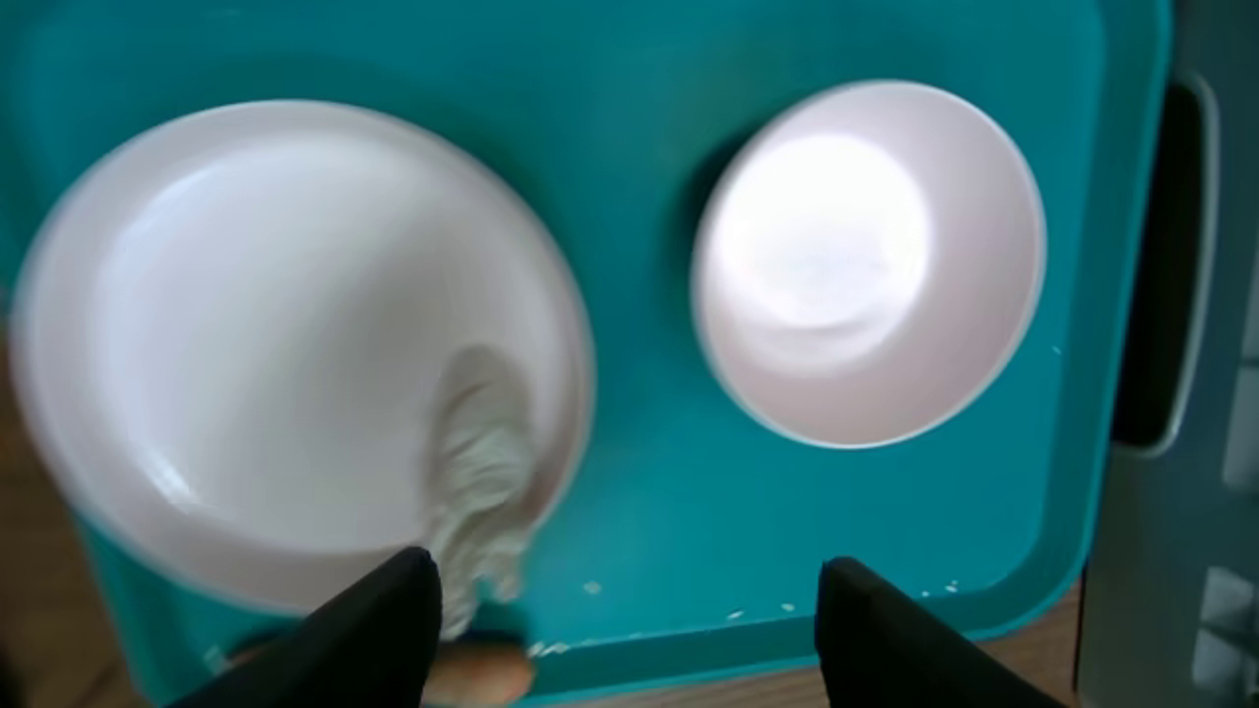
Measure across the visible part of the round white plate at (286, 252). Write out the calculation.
Real size ≈ 18.6 cm
Edges: (39, 443), (553, 245)
Size in pixels = √((553 − 39)² + (443 − 245)²) = 551 px
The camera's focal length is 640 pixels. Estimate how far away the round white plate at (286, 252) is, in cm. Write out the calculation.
Depth = focal length × real size / size in pixels = 640 × 18.6 / 551 = 21.6 cm
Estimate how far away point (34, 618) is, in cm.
25.7
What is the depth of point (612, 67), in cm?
22.6
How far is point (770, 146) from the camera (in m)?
0.229
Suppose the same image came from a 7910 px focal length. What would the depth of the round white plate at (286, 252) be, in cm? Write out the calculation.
Depth = focal length × real size / size in pixels = 7910 × 18.6 / 551 = 267.0 cm
